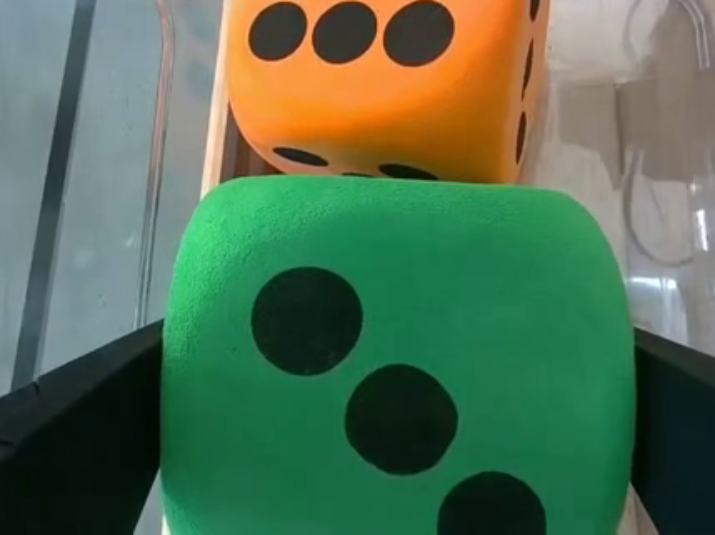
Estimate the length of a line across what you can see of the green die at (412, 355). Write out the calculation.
Physical span ≈ 7.4 cm
Opposite edges: (165, 355), (630, 355)
Span in the image = 630 - 165 = 465 px
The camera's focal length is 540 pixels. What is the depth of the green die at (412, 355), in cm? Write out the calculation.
Distance from the camera = focal length * physical span / span in the image = 540 * 7.4 / 465 = 8.6 cm
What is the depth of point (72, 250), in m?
1.394
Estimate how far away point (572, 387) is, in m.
0.083
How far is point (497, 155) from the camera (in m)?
0.137
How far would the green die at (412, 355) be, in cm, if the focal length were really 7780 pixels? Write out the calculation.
Distance from the camera = focal length * physical span / span in the image = 7780 * 7.4 / 465 = 123.8 cm
